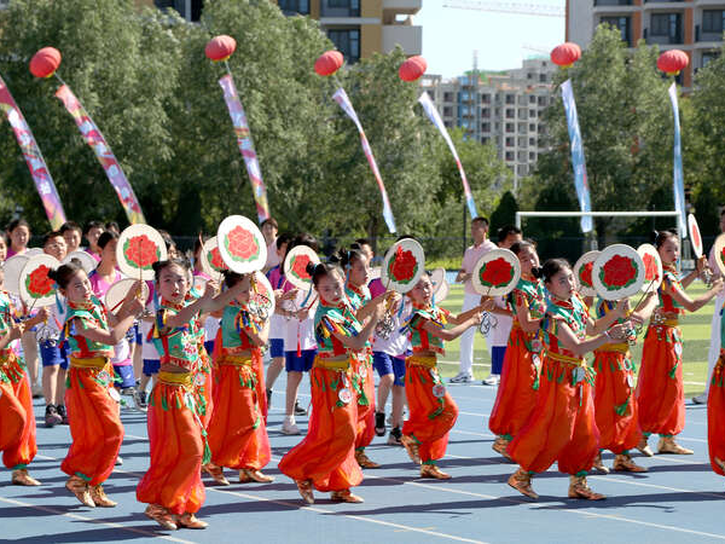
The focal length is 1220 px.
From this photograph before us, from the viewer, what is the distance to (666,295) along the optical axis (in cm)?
1028

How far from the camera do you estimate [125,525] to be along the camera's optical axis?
7621mm

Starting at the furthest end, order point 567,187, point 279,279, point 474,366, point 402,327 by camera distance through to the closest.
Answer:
1. point 567,187
2. point 474,366
3. point 279,279
4. point 402,327

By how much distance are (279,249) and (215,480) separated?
129 inches

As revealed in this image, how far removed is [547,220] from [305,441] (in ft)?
124

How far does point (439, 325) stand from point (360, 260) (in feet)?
2.50

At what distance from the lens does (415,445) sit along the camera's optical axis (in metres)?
9.37

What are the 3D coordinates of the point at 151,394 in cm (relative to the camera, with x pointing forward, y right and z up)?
(771, -134, -78)

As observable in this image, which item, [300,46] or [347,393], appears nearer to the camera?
[347,393]

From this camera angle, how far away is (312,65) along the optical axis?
44.8m

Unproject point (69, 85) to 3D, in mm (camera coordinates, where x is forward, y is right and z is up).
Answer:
(37622, -9113, 5807)

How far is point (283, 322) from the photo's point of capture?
12.2 meters

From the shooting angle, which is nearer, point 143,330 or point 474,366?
point 143,330

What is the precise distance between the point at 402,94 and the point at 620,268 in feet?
119

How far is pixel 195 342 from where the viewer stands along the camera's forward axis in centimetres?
779

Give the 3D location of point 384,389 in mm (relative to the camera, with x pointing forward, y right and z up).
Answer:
(10702, 196, -1037)

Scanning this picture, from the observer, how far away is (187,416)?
7.52 m

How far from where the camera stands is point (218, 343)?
30.1 feet

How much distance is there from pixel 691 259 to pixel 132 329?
84.7ft

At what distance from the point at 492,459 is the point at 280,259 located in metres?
3.12

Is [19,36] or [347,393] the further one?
[19,36]

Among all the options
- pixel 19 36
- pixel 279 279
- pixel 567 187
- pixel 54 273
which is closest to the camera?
pixel 54 273

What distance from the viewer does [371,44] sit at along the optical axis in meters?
66.3
